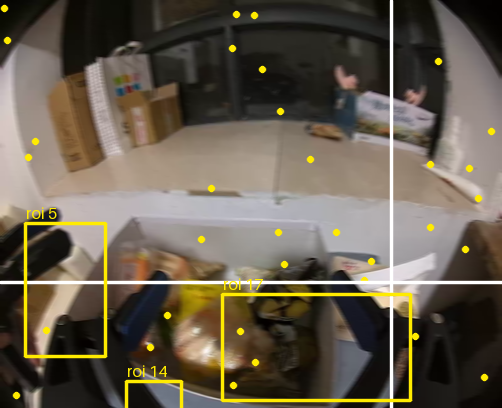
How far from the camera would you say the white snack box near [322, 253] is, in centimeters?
Estimated at 20.1 centimetres.

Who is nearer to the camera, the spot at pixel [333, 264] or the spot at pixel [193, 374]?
I'd say the spot at pixel [193, 374].

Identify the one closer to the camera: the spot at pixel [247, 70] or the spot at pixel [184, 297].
Going with the spot at pixel [184, 297].

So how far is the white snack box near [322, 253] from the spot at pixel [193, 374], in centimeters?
Roughly 19.4 centimetres in a straight line.

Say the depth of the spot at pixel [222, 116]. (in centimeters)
Roughly 72.8 centimetres.

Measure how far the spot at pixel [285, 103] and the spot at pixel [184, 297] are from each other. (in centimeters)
Best guess: 73.8 centimetres.

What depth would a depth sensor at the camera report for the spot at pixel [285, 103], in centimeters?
65.1 centimetres or so.

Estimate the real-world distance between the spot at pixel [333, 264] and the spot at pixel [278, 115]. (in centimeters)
It comes to 65.4 centimetres.

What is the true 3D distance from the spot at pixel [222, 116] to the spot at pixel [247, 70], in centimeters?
Roughly 22.7 centimetres in a straight line.

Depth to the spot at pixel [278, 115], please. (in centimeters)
I'd say 68.6 centimetres.

